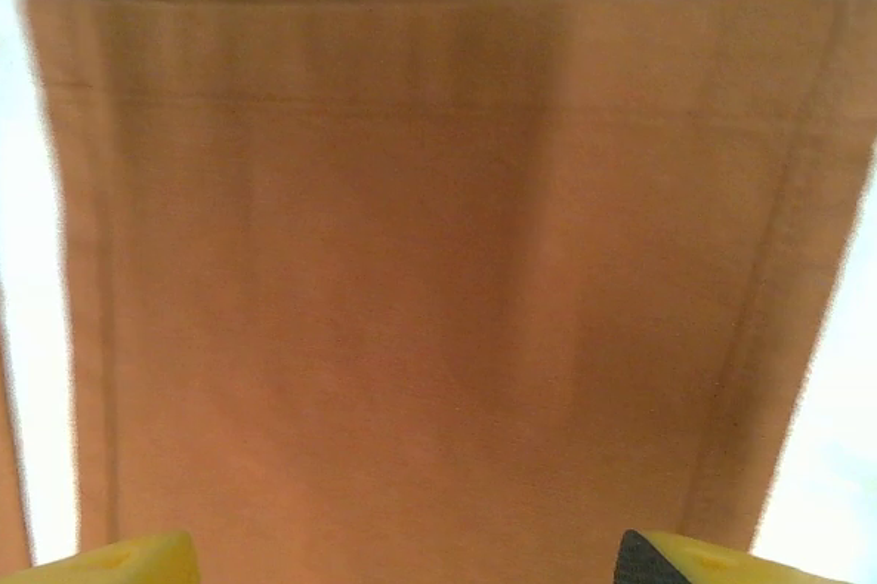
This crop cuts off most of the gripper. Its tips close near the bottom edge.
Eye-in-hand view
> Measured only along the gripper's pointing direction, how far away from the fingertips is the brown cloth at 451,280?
approx. 2.0 in
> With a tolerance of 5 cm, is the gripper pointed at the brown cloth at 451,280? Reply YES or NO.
YES
